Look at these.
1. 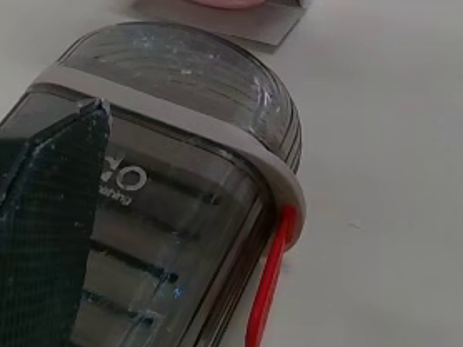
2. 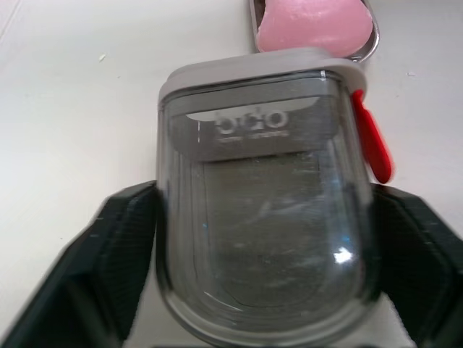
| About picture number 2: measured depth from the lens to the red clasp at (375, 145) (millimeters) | 88 |
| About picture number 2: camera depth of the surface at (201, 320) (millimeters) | 77 |
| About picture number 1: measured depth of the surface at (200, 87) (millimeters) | 160 |
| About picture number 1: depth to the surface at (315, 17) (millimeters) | 252 |
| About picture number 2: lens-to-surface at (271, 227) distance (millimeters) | 81 |
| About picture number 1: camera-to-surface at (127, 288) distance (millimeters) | 137 |
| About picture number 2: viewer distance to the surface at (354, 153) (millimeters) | 84 |
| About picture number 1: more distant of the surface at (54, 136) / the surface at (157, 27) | surface at (157, 27) |
